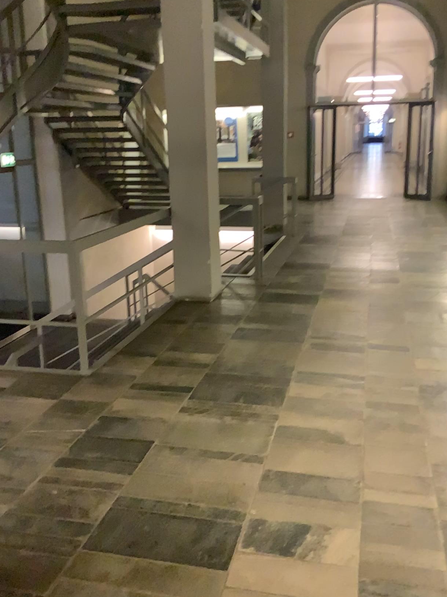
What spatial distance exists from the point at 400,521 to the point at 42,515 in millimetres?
1465

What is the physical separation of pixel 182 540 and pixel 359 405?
1.48m

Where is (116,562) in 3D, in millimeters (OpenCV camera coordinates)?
(-391, 963, 2188)

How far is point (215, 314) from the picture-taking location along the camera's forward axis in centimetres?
494

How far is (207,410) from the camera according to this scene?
3391 mm

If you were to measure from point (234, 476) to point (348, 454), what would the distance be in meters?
0.58

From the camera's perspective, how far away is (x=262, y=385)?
3701mm

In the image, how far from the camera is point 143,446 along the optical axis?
9.87ft

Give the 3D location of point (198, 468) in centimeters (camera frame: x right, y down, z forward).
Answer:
(-11, 80, 279)

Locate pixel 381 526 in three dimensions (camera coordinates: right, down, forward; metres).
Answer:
(0.63, 0.91, 2.36)

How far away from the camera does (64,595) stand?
2.07 metres

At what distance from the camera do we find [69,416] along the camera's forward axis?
11.0ft

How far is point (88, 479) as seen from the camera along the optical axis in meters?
2.72

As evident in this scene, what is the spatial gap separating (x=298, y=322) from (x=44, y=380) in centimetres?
201

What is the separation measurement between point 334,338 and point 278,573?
247cm

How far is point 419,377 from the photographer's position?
3.73 meters

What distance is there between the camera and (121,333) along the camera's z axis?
4.64 metres
